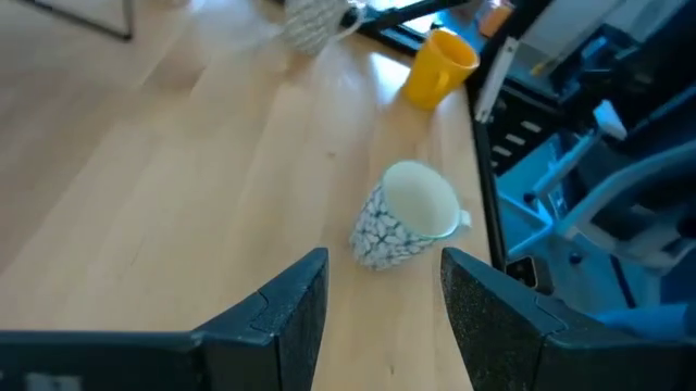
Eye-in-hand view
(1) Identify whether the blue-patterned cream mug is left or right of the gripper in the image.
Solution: right
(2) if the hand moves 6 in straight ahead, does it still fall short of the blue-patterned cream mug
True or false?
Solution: true
